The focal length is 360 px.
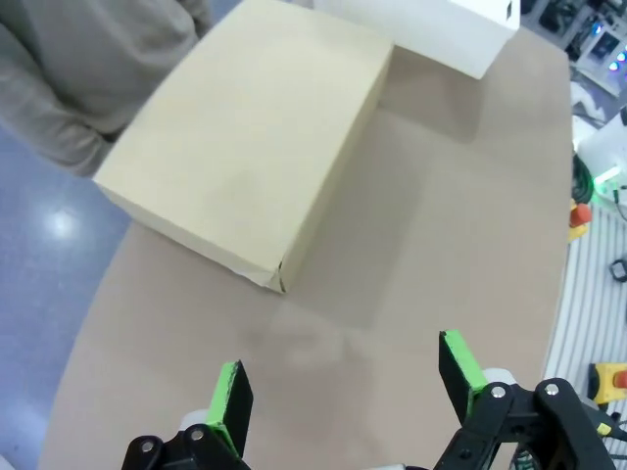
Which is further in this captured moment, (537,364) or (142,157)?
(537,364)

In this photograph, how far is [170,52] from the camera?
0.529 metres

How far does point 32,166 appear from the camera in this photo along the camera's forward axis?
1.481 meters

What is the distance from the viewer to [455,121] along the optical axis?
513mm

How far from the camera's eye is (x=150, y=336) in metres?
0.399

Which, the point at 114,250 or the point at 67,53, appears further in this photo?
the point at 114,250

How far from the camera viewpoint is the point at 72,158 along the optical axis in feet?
1.533

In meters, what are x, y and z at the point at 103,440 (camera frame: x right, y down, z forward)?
(-0.276, 0.259, 0.353)

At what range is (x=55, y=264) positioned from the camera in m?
1.343

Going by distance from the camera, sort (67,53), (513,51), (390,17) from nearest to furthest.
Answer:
(67,53), (390,17), (513,51)

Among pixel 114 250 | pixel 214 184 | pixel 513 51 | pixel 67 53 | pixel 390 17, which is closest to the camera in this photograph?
pixel 214 184

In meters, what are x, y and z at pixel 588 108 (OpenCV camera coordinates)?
(1.762, -0.862, 1.699)

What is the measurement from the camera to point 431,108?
0.518 meters

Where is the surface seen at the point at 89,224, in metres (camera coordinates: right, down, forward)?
(-1.032, -0.077, 1.400)

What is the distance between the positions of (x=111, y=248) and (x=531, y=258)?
1.515 metres

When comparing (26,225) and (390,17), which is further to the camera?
(26,225)

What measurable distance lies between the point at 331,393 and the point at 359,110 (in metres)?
0.322

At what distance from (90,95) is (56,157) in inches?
4.47

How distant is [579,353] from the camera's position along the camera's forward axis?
0.534 metres

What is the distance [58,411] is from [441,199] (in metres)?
0.615

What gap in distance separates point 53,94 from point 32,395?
151.3 cm

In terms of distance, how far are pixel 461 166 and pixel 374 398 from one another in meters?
0.343

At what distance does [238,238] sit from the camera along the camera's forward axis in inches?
12.42
